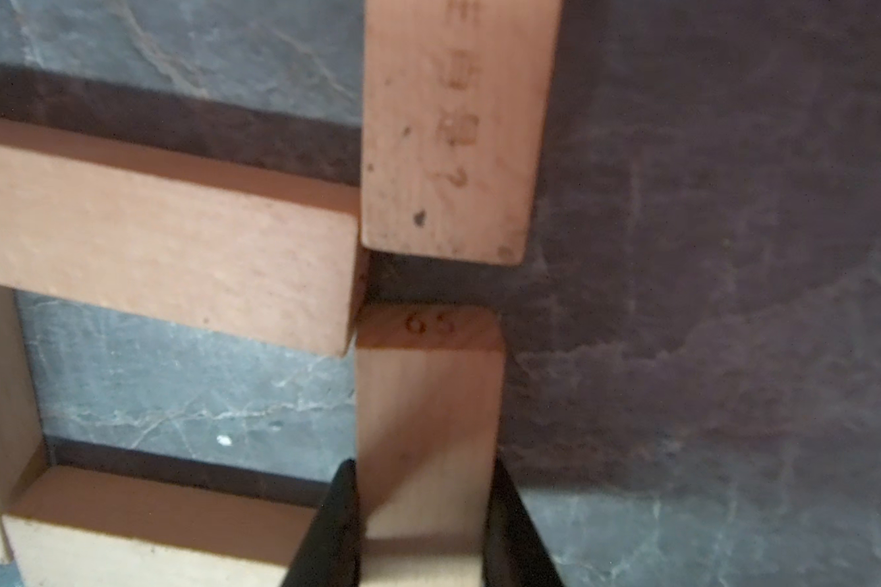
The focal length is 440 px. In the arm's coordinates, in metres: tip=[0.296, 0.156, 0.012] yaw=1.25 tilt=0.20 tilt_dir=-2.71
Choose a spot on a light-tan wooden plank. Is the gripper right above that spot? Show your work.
Light-tan wooden plank: at (427, 391)
Going straight down, the gripper lands at: (418, 490)
Gap right in the picture ≈ 0.003 m
Gap up in the picture ≈ 0.032 m
Picture right, in the arm's axes = (cos(yaw), sin(yaw)) = (cos(1.25), sin(1.25)) = (0.315, 0.949)
Picture up, in the arm's axes = (-sin(yaw), cos(yaw)) = (-0.949, 0.315)
Move = gap right * picture right + gap up * picture up = 0.003 * (0.315, 0.949) + 0.032 * (-0.949, 0.315) = (-0.029, 0.013) m
Goal = tip + move = (0.296, 0.156) + (-0.029, 0.013) = (0.267, 0.169) m
Distance to move = sqrt((-0.029)^2 + 0.013^2) = 0.032 m
Lined up (within 0.02 m)? 0.032 >= 0.02, so no
